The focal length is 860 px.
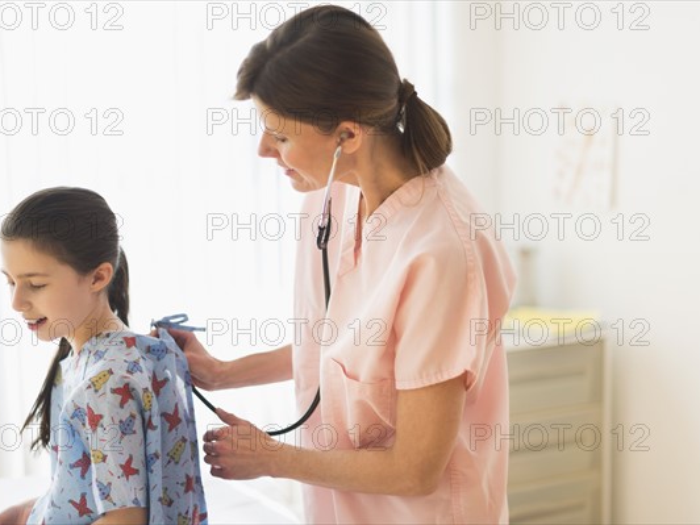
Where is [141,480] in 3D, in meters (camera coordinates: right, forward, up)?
(-0.29, 1.20, -0.31)

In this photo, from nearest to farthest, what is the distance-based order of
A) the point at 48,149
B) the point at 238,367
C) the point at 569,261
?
1. the point at 238,367
2. the point at 48,149
3. the point at 569,261

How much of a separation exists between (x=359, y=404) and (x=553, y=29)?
202 centimetres

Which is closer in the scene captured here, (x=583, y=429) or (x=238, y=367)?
(x=238, y=367)

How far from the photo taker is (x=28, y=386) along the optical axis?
245 cm

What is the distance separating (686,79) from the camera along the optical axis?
243 cm

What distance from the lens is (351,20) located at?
1206 mm

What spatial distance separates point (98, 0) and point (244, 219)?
770mm

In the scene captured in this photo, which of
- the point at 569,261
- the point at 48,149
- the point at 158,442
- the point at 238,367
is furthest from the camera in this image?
the point at 569,261

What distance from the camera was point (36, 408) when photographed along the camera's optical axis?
141cm

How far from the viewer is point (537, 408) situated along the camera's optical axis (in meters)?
2.61

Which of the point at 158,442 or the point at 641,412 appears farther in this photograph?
the point at 641,412

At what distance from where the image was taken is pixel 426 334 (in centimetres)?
120

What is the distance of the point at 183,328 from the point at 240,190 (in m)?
1.32

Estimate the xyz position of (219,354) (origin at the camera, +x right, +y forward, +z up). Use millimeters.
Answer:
(-416, 2724, -292)

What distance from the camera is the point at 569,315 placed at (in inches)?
108

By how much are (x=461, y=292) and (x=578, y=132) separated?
5.83 ft

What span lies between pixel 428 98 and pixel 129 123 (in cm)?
106

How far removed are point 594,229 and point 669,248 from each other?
323 millimetres

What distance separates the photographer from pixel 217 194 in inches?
104

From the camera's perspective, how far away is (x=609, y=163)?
8.84 ft

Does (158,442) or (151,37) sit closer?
(158,442)

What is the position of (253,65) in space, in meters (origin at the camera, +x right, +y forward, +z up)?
(-0.14, 1.22, 0.28)
